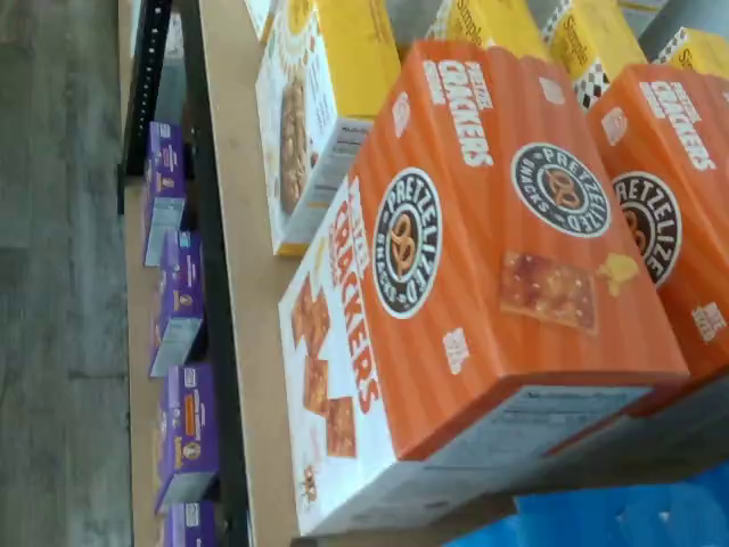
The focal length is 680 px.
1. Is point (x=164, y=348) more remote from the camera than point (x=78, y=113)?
no
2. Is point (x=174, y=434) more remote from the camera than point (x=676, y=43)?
yes
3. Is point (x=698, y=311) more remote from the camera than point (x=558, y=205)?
yes
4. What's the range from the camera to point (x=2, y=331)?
42.3 inches
